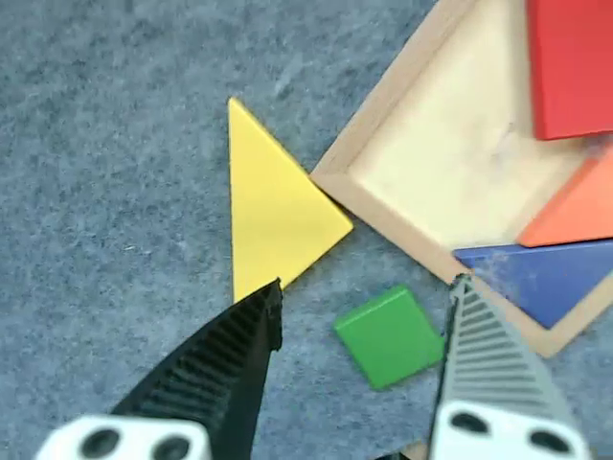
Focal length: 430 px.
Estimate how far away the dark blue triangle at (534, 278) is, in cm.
17.1
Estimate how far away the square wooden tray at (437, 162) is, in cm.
15.0
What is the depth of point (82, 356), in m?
0.207
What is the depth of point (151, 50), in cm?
16.9
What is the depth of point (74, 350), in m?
0.207
